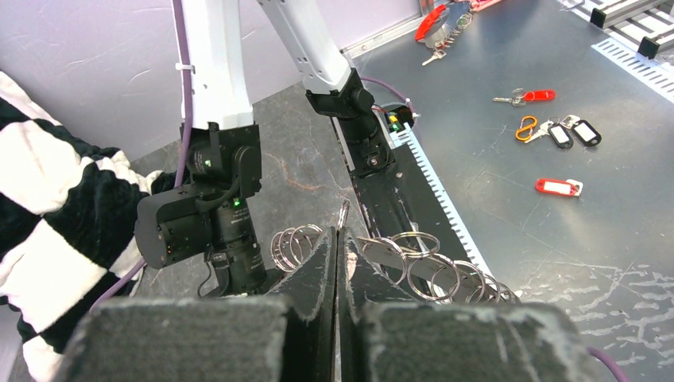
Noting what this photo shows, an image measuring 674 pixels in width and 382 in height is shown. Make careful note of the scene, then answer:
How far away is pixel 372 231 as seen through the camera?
1.737 feet

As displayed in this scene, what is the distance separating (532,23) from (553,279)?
52.3cm

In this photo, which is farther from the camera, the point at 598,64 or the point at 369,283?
the point at 598,64

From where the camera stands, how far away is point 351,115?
555mm

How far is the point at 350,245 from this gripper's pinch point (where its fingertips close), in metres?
0.029

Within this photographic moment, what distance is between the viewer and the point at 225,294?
387 millimetres

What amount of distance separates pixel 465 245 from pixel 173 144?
74.3 cm

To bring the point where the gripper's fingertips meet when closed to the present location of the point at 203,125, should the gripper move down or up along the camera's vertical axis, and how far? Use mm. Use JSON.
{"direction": "up", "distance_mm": 86}

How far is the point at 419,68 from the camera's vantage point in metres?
0.707

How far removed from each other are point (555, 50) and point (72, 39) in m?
0.939

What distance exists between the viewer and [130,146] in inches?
35.26

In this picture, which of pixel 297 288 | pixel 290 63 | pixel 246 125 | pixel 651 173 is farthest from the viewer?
pixel 290 63

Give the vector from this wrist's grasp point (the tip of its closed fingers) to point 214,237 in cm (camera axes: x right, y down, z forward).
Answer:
(-13.5, 3.0, 21.7)

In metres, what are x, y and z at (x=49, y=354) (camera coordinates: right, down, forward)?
(-0.474, 0.263, 0.552)

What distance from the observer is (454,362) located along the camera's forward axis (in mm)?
30

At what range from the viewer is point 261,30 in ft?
2.500

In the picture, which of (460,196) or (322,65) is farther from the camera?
(460,196)

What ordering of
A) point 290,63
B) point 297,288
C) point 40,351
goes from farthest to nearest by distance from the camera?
1. point 290,63
2. point 40,351
3. point 297,288

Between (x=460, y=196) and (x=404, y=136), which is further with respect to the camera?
(x=404, y=136)

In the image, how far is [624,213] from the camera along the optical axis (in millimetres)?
419

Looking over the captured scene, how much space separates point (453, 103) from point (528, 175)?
0.657ft

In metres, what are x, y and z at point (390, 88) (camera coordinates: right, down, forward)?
(0.097, -0.209, 0.694)

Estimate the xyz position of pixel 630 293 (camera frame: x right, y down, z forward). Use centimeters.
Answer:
(31.6, 11.0, 37.2)

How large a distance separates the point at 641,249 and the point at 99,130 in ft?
3.521

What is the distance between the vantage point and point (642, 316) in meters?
0.358

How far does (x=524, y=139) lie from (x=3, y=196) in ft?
2.665

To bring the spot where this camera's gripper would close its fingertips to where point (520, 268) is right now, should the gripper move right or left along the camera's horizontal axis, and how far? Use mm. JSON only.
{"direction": "right", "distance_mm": 224}
